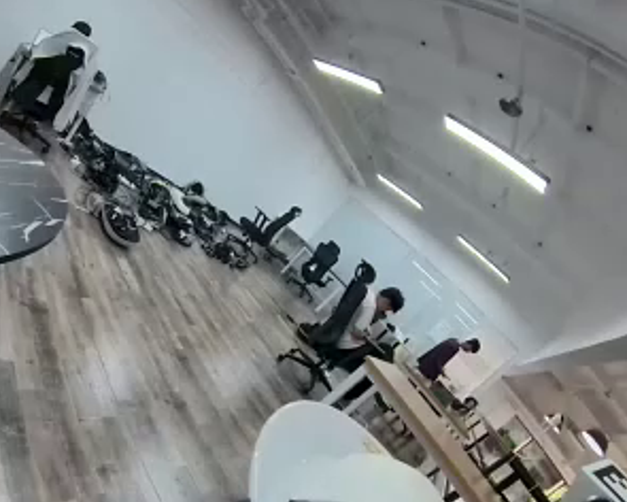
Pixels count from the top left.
Query: the camera and pixel (164,249) less than 1.3m apart? (Y/N)
Result: N
Query: If I'm looking through this camera, how far away is pixel (339,107) (meters)?
Result: 5.99
Query: ok so pixel (3,152) and pixel (351,354), which one is further away from the camera in this shot
Result: pixel (351,354)
Query: How far does the camera sit from pixel (328,149) (meters)?
Result: 7.05
